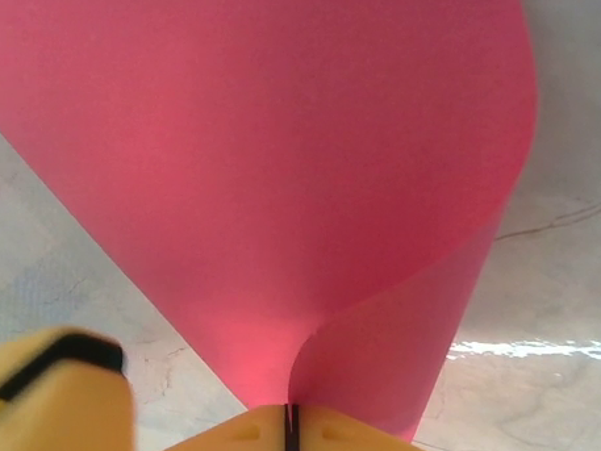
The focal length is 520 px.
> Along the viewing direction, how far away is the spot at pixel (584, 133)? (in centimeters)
about 6.3 cm
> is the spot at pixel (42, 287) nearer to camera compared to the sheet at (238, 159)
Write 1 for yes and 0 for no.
0
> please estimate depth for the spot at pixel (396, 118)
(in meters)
about 0.070 m
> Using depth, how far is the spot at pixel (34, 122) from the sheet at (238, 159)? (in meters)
about 0.051 m
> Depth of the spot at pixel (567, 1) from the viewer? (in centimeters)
about 5.6 cm
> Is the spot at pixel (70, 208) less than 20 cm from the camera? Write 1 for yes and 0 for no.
1
